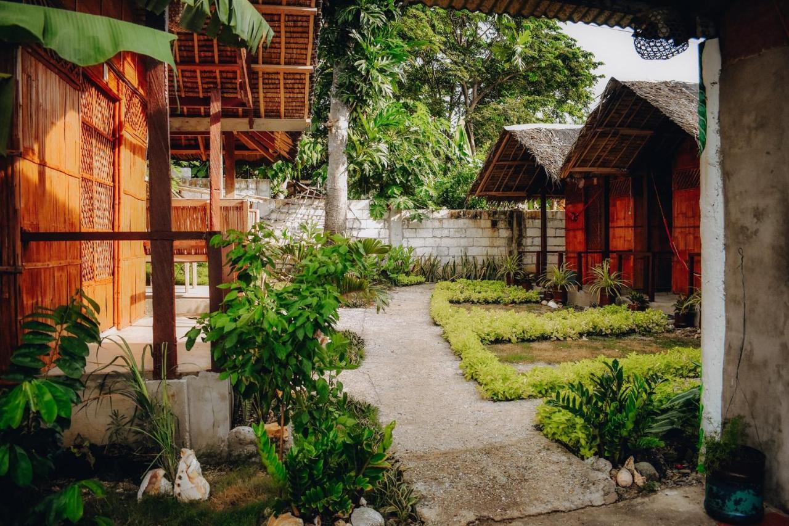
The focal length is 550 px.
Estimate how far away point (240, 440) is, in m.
3.750
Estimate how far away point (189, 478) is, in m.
3.191
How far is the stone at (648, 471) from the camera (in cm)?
344.3
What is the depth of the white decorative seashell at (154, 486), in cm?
322.1
